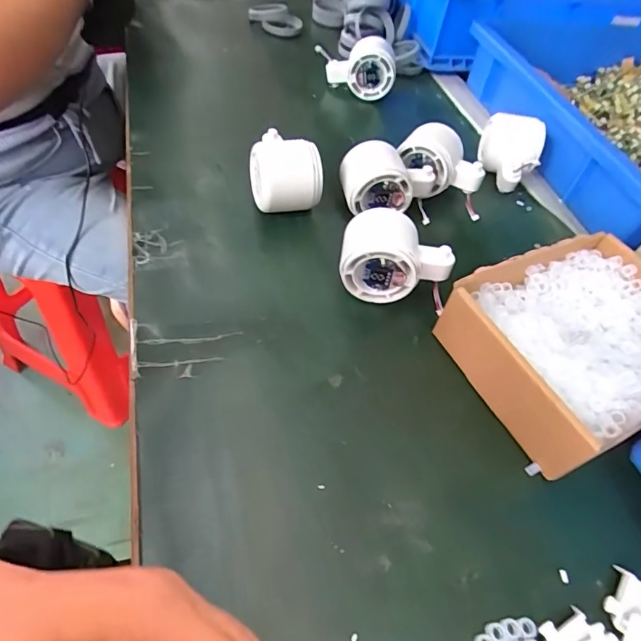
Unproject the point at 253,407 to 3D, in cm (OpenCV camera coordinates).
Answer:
(-4.3, 5.5, 28.4)

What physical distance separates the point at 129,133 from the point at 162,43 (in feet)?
0.916

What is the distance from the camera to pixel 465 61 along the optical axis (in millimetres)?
629

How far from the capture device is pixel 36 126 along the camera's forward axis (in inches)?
22.05

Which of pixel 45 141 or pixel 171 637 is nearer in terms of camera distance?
pixel 171 637

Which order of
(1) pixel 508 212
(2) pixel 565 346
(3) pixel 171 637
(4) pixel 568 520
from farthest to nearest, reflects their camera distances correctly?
1. (1) pixel 508 212
2. (2) pixel 565 346
3. (4) pixel 568 520
4. (3) pixel 171 637

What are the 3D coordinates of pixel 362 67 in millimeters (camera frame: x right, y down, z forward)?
(51, -305, 535)

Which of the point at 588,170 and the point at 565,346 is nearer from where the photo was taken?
the point at 565,346

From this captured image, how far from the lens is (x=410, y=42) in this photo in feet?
2.036

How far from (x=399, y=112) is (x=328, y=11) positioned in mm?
264

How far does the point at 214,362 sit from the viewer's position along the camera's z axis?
0.985ft

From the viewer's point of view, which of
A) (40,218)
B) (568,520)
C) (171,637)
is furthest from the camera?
(40,218)

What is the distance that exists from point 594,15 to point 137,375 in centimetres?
76.4

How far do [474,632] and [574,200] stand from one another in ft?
1.330

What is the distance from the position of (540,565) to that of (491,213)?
1.145ft

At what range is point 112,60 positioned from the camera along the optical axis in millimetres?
778

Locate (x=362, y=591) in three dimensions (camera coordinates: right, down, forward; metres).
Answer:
(0.022, 0.141, 0.231)

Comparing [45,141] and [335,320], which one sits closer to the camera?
[335,320]

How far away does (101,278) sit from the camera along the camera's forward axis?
0.593m

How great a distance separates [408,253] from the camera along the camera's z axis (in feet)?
1.051

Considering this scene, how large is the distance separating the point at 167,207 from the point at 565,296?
0.338 meters

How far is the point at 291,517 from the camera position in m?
0.247

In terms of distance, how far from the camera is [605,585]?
248 mm
